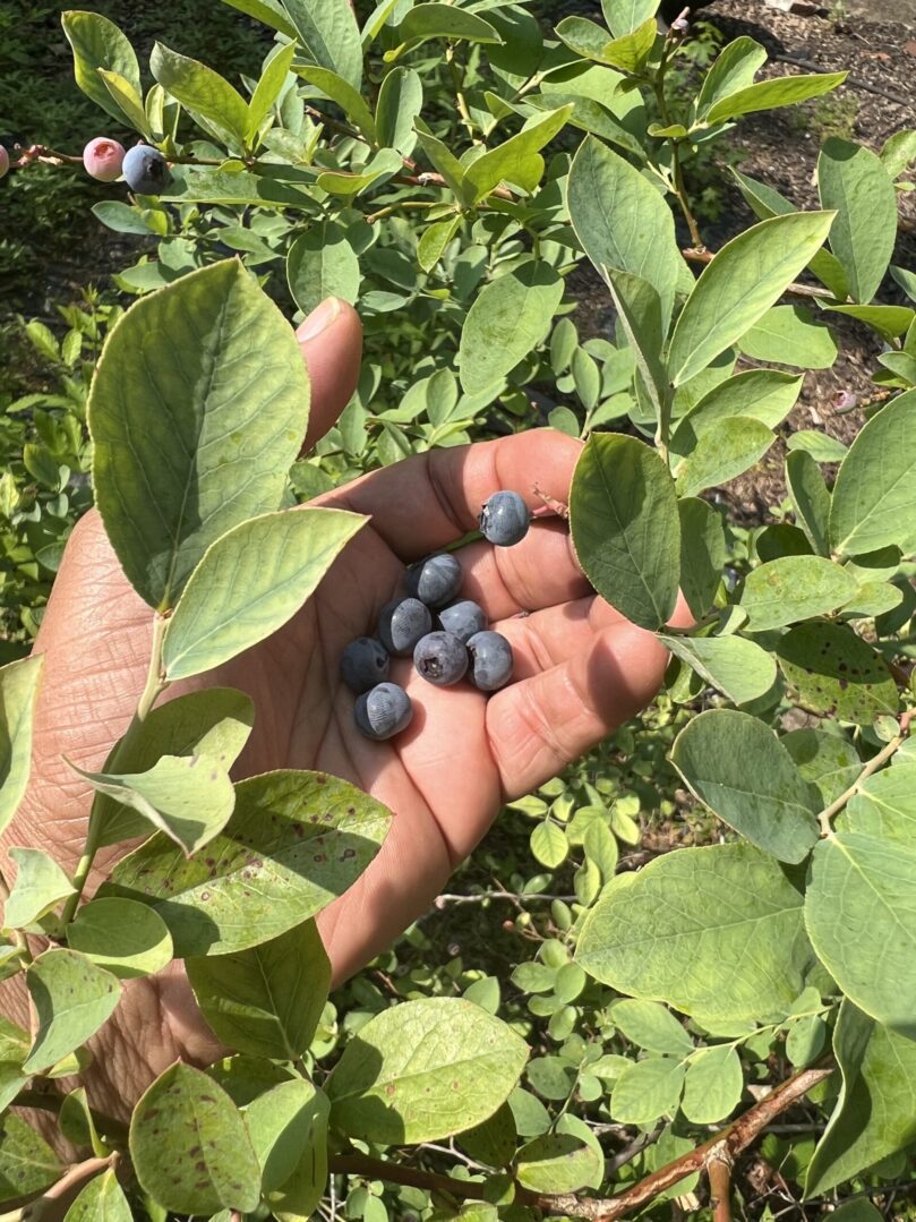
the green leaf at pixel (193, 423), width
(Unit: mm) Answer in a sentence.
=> The width across the green leaf at pixel (193, 423) works out to 45 millimeters.
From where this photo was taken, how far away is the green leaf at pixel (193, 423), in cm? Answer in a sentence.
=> The range from the camera to the green leaf at pixel (193, 423) is 29.1 centimeters.
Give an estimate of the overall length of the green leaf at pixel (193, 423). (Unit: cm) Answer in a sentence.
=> At full length, the green leaf at pixel (193, 423) measures close to 7.3 centimeters.
